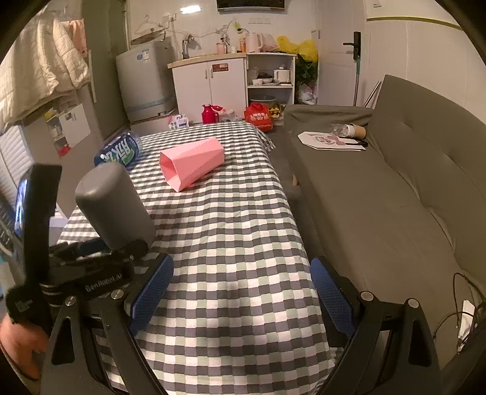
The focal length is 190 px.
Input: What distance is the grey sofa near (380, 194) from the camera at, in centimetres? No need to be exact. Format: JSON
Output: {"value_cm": 55}
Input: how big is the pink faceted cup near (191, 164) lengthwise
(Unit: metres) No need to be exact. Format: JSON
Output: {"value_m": 0.11}
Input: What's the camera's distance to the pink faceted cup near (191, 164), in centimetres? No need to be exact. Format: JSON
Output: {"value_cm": 26}
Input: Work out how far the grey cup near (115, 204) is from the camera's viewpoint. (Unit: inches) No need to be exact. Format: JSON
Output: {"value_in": 6}
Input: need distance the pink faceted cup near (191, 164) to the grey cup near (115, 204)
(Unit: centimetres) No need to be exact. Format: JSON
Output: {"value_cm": 14}
